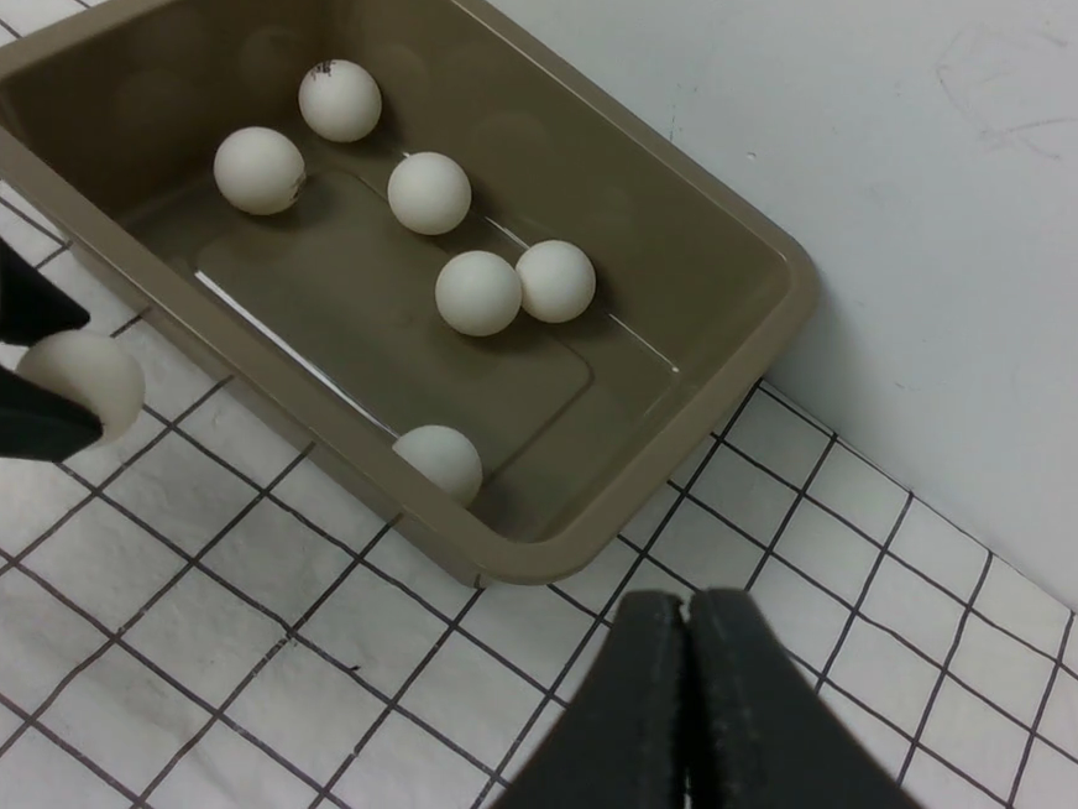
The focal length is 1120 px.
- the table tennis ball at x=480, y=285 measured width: 3.9 centimetres
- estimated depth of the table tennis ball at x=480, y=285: 51.2 centimetres
